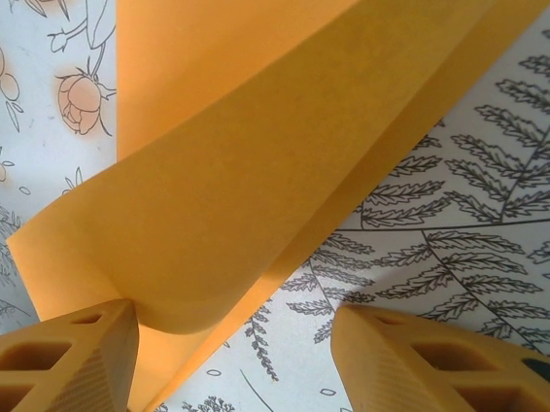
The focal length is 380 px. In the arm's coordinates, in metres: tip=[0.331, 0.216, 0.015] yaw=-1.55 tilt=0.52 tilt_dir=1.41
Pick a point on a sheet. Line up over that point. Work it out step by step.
Sheet: pixel (268, 140)
Going straight down, the gripper lands at: (252, 304)
Gap right in the picture ≈ 0.006 m
Gap up in the picture ≈ 0.046 m
Picture right, in the arm's axes = (cos(yaw), sin(yaw)) = (cos(-1.55), sin(-1.55)) = (0.021, -1.000)
Picture up, in the arm's axes = (-sin(yaw), cos(yaw)) = (1.000, 0.021)
Move = gap right × picture right + gap up × picture up = 0.006 × (0.021, -1.000) + 0.046 × (1.000, 0.021) = (0.046, -0.005) m
New position = tip + move = (0.331, 0.216) + (0.046, -0.005) = (0.377, 0.211) m
Length of the move = √(0.046² + (-0.005)²) = 0.046 m
Lined up before moving (within 0.02 m)? 0.046 ≥ 0.02, so no
